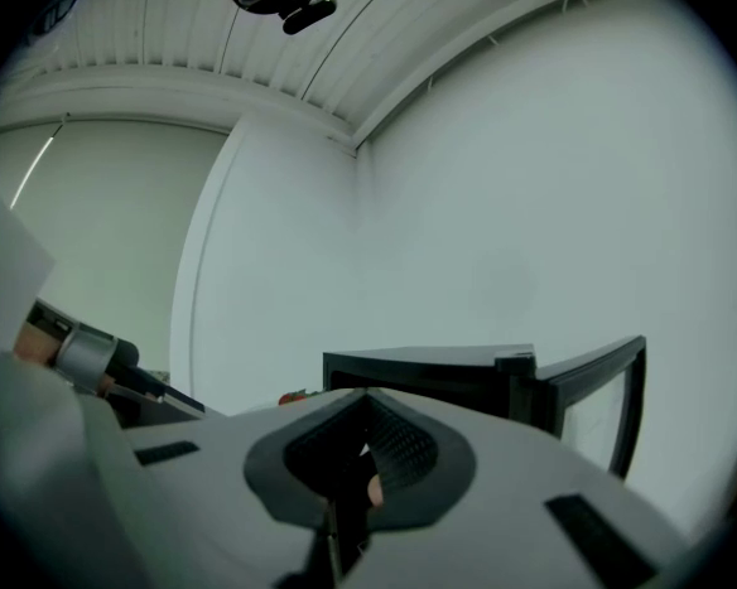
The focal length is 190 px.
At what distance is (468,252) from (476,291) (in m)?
0.18

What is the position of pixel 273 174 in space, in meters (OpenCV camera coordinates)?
(-0.629, -0.786, 1.053)

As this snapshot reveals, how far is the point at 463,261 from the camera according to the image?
81.5 centimetres

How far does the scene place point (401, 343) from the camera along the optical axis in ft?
3.33

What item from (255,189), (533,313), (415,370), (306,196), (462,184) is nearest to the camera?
(415,370)

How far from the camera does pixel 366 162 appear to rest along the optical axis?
1.45 meters

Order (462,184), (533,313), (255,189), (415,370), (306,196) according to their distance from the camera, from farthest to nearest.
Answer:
(306,196) → (255,189) → (462,184) → (533,313) → (415,370)

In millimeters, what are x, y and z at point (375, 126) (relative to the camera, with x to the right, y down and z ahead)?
(59, -1485, 1354)

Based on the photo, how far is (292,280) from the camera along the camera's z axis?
1038 millimetres

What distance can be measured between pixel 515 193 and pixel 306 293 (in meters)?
1.17

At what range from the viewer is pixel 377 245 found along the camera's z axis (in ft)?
4.10

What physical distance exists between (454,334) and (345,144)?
1.86m

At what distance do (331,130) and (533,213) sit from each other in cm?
169.0

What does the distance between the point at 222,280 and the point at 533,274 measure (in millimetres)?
1371

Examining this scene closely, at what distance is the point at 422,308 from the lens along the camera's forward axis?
953 mm

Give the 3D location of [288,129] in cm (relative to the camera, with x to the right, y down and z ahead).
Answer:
(-64.7, -132.0, 116.8)

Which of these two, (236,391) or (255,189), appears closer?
(236,391)

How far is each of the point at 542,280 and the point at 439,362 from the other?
0.66m

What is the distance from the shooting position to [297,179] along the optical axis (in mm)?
1159

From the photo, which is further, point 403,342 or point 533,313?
point 403,342

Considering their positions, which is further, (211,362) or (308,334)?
(308,334)

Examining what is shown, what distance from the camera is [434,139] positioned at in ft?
3.23

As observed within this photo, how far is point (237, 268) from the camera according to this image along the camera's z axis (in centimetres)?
86.8
